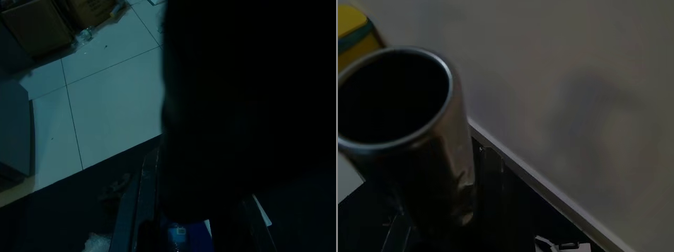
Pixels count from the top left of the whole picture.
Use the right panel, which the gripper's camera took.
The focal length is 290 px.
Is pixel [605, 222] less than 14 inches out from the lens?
no
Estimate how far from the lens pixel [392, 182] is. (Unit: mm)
59 millimeters from the camera.
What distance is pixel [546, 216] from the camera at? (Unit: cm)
Its depth is about 72.3 centimeters.
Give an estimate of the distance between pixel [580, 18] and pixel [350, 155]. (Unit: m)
About 0.305 meters.
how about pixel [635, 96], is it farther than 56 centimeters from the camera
no
